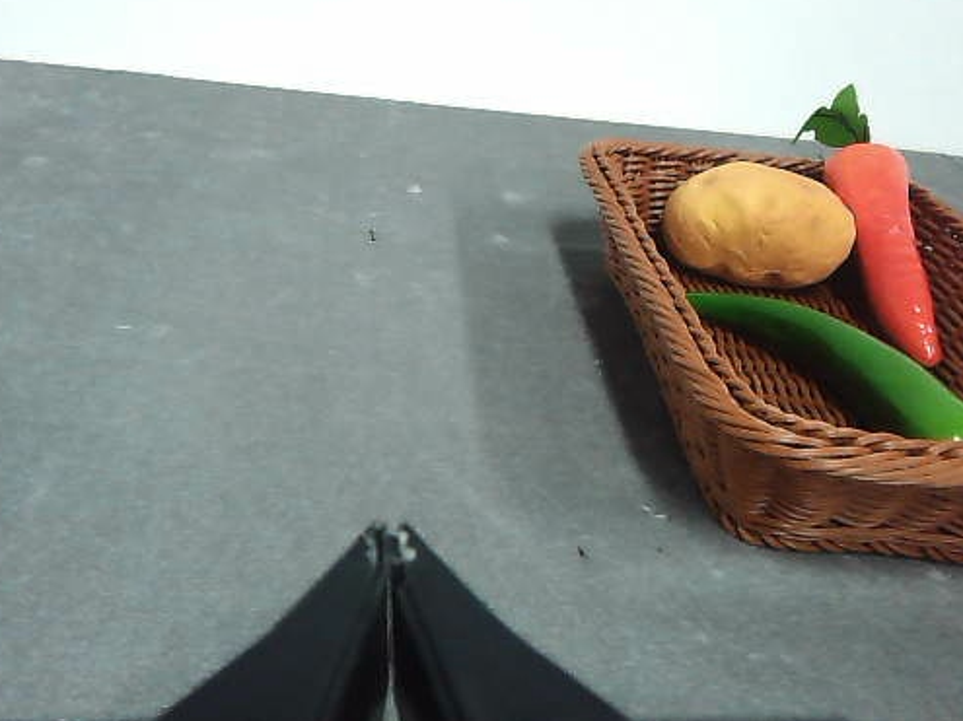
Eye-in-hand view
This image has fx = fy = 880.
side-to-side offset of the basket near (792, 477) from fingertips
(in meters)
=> Right 0.125 m.
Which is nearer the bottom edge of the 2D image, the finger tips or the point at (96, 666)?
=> The point at (96, 666).
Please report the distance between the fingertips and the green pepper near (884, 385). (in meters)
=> 0.288 m.
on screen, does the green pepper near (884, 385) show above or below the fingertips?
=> Above.
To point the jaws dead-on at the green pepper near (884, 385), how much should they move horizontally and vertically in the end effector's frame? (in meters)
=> Right 0.192 m, down 0.053 m.
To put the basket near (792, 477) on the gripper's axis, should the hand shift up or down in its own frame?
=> Down.
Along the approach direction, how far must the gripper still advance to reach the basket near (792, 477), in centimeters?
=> 13.2 cm.
